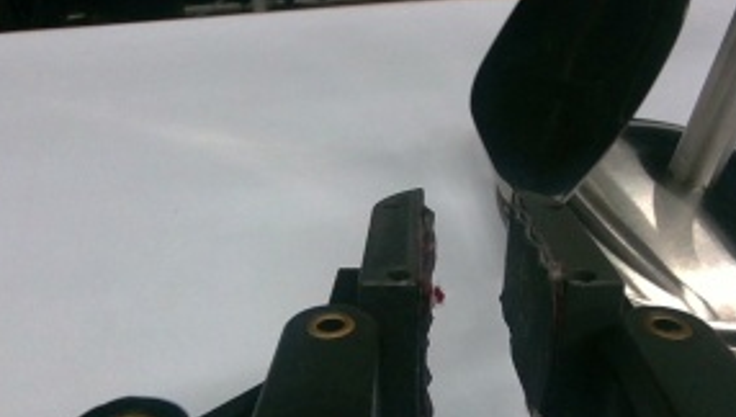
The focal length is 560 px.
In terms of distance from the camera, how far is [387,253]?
0.086 meters

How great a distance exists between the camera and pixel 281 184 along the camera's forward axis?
23.6 cm

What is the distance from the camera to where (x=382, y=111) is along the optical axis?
0.285 metres

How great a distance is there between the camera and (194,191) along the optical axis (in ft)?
0.759

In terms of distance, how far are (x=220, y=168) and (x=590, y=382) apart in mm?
197

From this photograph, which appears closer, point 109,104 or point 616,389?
point 616,389

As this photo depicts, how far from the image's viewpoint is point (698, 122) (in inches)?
7.92

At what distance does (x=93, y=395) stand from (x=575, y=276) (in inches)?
5.50

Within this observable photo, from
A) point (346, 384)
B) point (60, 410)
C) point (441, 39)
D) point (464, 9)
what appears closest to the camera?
point (346, 384)

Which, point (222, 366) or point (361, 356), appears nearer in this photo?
point (361, 356)

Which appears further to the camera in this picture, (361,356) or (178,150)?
(178,150)

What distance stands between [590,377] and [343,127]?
211 mm

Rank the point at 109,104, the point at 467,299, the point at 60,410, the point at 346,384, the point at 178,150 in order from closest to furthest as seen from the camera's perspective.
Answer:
the point at 346,384 < the point at 60,410 < the point at 467,299 < the point at 178,150 < the point at 109,104

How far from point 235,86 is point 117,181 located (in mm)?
92

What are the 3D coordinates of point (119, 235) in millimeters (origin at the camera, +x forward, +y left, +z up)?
(211, 90, -10)

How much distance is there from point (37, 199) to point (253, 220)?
85 millimetres

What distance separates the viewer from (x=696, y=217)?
206mm

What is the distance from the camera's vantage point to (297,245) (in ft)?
0.677

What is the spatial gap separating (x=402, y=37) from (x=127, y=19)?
1.543m

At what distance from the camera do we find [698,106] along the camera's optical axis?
0.659 ft

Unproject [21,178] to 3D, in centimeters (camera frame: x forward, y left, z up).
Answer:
(23.7, 13.9, 1.2)

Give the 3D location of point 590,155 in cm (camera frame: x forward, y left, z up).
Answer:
(14.5, -5.9, 1.4)

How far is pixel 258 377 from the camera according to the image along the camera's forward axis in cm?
16.3
